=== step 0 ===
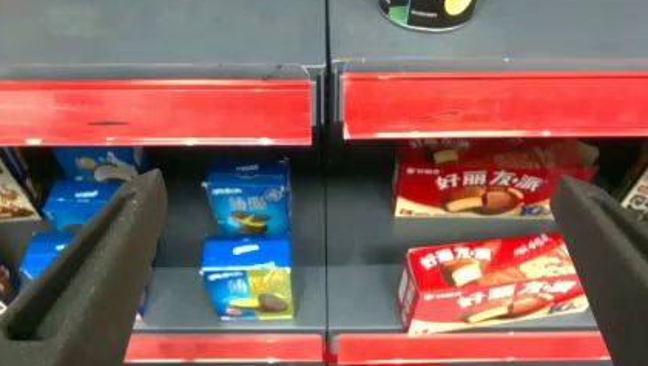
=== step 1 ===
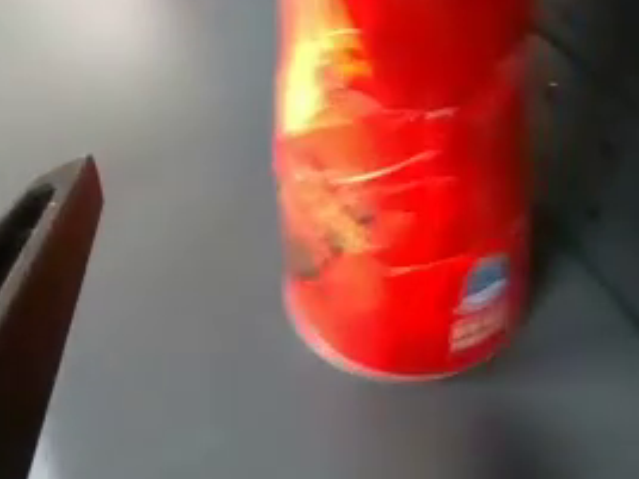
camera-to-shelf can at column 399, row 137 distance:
15cm
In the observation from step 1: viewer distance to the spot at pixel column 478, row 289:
18cm
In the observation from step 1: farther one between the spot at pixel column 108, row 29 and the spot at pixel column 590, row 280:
the spot at pixel column 108, row 29
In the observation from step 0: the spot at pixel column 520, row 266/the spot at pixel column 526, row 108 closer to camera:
the spot at pixel column 526, row 108
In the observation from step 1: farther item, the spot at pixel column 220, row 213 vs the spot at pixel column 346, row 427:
the spot at pixel column 220, row 213
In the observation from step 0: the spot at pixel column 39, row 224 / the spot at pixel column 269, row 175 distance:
34cm
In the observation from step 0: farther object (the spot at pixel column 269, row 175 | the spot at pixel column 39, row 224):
the spot at pixel column 39, row 224
